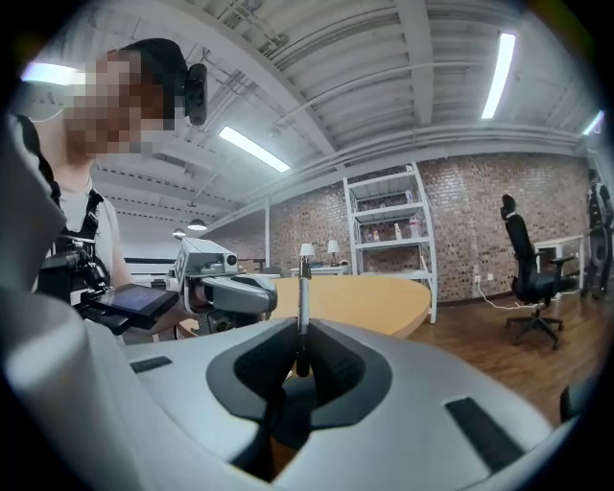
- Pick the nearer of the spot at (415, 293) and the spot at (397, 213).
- Pretty sure it's the spot at (415, 293).
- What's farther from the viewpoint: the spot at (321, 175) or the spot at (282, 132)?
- Looks like the spot at (321, 175).
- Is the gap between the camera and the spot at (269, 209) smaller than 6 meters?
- yes
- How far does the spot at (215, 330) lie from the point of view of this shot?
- Depth: 0.17 meters.
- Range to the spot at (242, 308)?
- I'd estimate 0.14 meters.
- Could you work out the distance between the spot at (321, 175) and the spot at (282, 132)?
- Roughly 1.13 meters.
